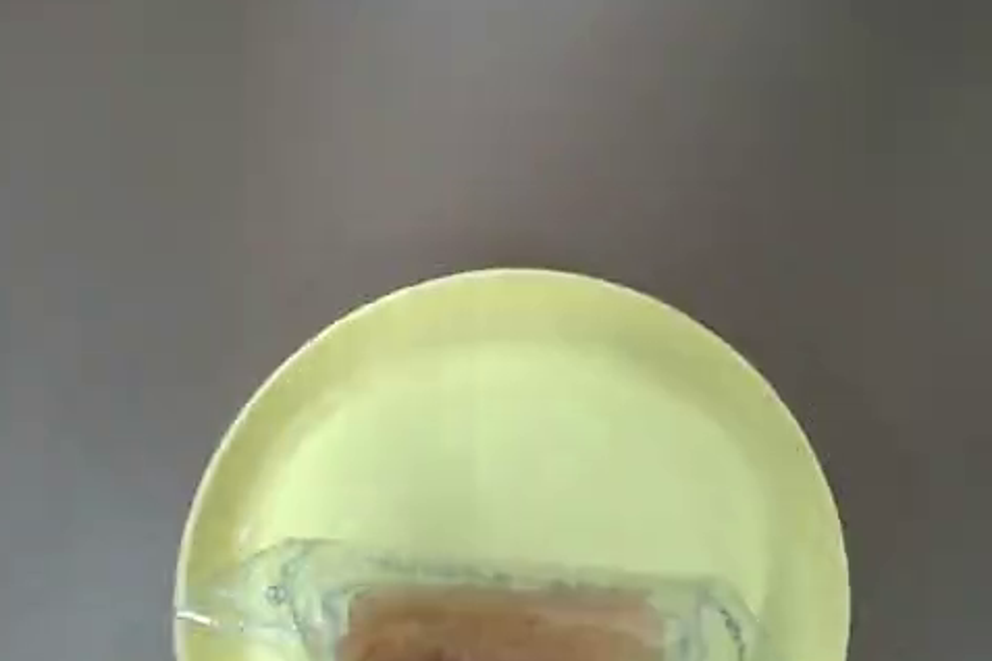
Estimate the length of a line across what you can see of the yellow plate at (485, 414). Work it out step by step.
Actual span ≈ 17.4 cm
Edge pixels: (253, 401), (845, 578)
Apparent span = √((845 - 253)² + (578 - 401)²) = 618 px
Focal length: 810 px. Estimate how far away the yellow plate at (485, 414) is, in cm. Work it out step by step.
Depth = focal length · actual span / apparent span = 810 · 17.4 / 618 = 22.8 cm
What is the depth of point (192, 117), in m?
0.244
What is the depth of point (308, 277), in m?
0.243
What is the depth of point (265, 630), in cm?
22.6
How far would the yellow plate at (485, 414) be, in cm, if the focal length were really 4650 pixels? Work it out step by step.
Depth = focal length · actual span / apparent span = 4650 · 17.4 / 618 = 130.9 cm
